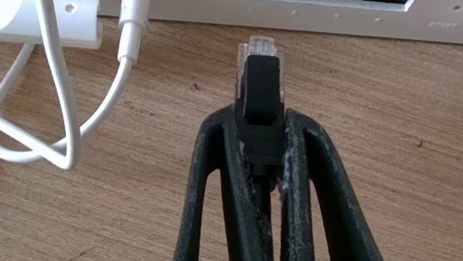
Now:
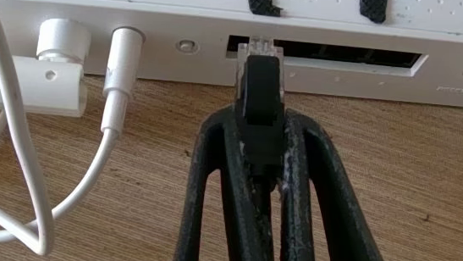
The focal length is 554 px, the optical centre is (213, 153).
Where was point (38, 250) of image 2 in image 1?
[66, 165]
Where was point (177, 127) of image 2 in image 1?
[186, 63]
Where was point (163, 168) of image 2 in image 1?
[174, 100]
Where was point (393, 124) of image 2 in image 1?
[388, 60]
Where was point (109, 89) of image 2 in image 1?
[124, 21]
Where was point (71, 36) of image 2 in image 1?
out of view
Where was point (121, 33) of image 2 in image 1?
out of view
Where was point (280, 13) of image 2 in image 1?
out of view
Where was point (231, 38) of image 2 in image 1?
out of view
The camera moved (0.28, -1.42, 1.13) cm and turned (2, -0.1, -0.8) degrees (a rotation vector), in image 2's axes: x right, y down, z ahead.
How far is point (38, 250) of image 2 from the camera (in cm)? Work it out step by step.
In image 1: (66, 165)
Lens distortion: small
With the camera's turn undone = (66, 165) rotated by (-2, 0.1, 0.8) degrees = (67, 182)
Disparity in y = 182 - 250 = -68 px
Pixels from centre = 182 - 153 = 29 px
Depth = (focal length * move down - pixels from centre * move ahead) / disparity = (554 * (-1.42) - 29 * 1.13) / (-68) = (-786.68 - 32.77) / (-68) = -819.45 / (-68) = 12.1 cm
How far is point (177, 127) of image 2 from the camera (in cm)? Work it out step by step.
In image 1: (186, 63)
Lens distortion: small
With the camera's turn undone = (186, 63) rotated by (-2, 0.1, 0.8) degrees = (188, 82)
Disparity in y = 82 - 127 = -45 px
Pixels from centre = 82 - 153 = -71 px
Depth = (focal length * move down - pixels from centre * move ahead) / disparity = (554 * (-1.42) - (-71) * 1.13) / (-45) = (-786.68 - (-80.23)) / (-45) = -706.45 / (-45) = 15.7 cm
